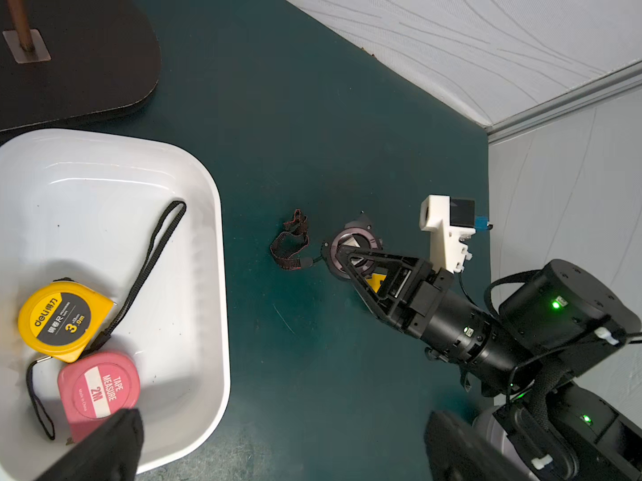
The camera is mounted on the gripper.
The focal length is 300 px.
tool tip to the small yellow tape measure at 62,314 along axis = 0.134 m
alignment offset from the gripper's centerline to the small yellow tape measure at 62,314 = left by 0.179 m, down by 0.058 m
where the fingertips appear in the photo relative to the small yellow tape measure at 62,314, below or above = below
